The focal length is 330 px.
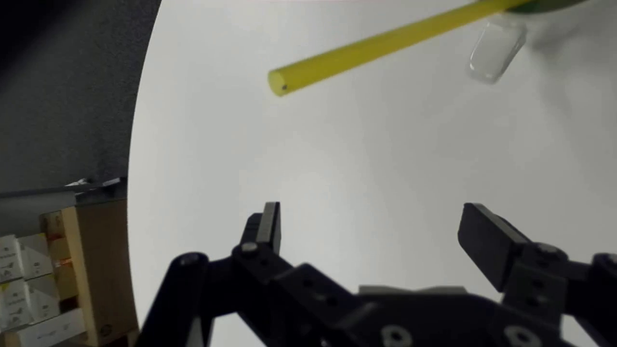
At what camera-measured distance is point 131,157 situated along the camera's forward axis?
1.829 ft

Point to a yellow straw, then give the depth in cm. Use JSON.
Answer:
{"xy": [356, 55], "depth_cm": 10.5}

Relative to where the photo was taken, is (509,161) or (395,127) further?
(395,127)

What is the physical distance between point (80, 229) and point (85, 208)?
0.113m

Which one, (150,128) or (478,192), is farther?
(150,128)

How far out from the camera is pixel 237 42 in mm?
401

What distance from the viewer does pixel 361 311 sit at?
8.0cm

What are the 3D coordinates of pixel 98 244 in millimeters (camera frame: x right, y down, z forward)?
(-1099, 381, 1767)

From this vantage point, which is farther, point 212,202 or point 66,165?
point 66,165

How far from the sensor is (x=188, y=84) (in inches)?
18.06

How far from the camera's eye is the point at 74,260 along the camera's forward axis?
1.757 metres

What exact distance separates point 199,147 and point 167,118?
0.080 m

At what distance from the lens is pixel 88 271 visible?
1712 millimetres

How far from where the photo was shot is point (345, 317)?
0.078 m

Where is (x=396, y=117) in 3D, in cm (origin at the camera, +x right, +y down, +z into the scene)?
(8.6, -5.1, 30.4)

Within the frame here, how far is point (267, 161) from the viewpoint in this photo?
0.393m

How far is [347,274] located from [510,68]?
237mm

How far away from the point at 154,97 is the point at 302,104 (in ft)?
0.896
